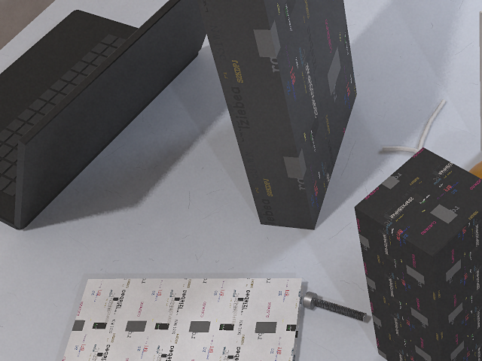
(1) distance from camera to the spot at (10, 74) (cm)? No need to be exact.
Solution: 112 cm
(2) How far off is the bolt @ (329, 306) from the laptop @ (88, 102) (cm)? No need to be exact.
Solution: 29 cm
(3) I'd like the distance from the camera to the bolt @ (329, 306). (in cm) No need to be exact.
Solution: 79 cm
(4) What distance separates the spot at (91, 269) from the camera (cm)? No need to be exact.
Solution: 89 cm
(5) Is it the spot at (162, 153) or the laptop @ (88, 102) that's farther from the camera?
Solution: the spot at (162, 153)
(6) What's the camera depth reading for the spot at (309, 350) (cm)? No need to be exact.
Solution: 77 cm
(7) Which one's further back, the spot at (141, 353) or the spot at (460, 328)?
Solution: the spot at (141, 353)
